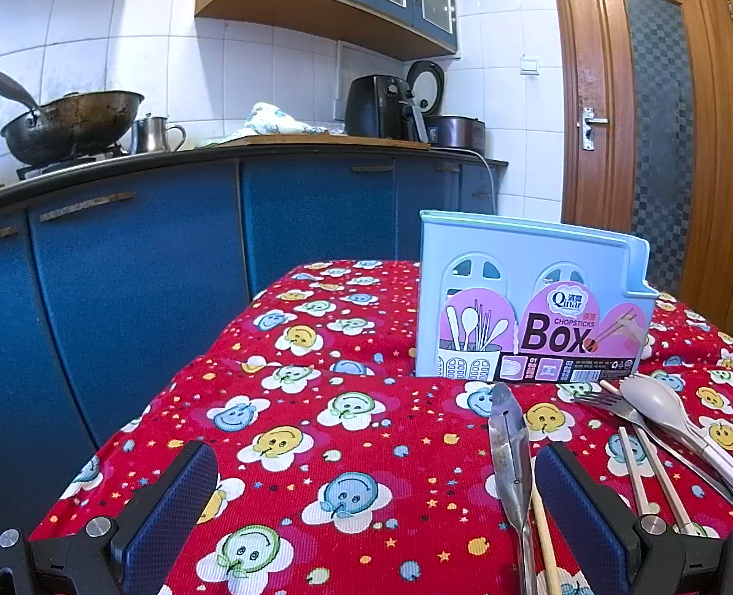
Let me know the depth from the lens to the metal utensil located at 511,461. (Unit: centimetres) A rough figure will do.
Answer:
17 cm.
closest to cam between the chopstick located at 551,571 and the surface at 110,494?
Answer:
The chopstick located at 551,571.
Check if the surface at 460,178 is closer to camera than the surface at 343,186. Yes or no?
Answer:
No.
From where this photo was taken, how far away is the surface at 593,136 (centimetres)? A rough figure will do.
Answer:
119 cm.
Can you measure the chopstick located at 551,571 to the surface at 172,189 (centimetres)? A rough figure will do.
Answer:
65 cm.
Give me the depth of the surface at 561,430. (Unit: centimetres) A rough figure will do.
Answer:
19 cm.
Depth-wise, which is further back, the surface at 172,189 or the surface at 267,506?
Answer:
The surface at 172,189.
